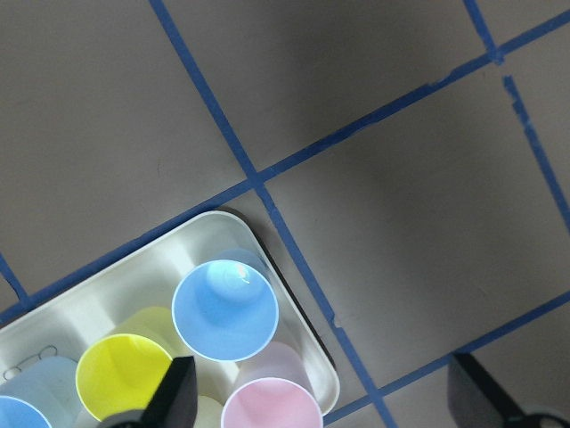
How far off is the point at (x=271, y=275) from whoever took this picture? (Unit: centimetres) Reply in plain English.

The distance from the camera to the point at (x=271, y=275) is 38.2cm.

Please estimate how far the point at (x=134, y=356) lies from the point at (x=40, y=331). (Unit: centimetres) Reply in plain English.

In the real scene, the point at (x=134, y=356) and the point at (x=40, y=331) are separated by 10.9cm, point to point.

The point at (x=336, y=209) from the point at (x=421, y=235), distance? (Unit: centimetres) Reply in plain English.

The segment joining the point at (x=336, y=209) and the point at (x=421, y=235) has a length of 8.4cm.

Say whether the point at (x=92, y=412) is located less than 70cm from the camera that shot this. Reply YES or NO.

YES

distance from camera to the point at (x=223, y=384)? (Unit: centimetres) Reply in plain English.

Measured from the camera, the point at (x=223, y=384) is 39.5cm away.

